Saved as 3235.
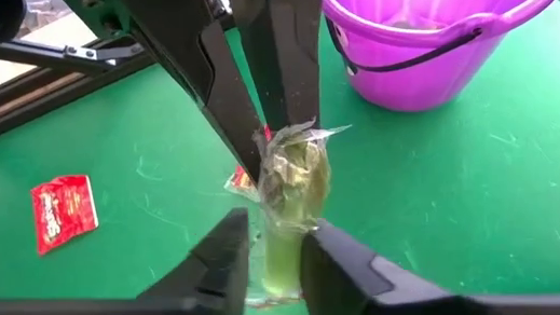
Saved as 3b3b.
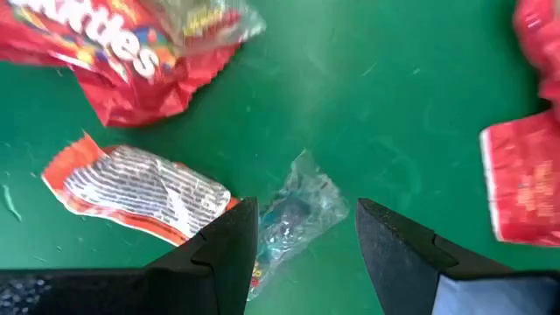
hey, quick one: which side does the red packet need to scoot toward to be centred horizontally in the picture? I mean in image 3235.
Right.
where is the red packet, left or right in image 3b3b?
Right.
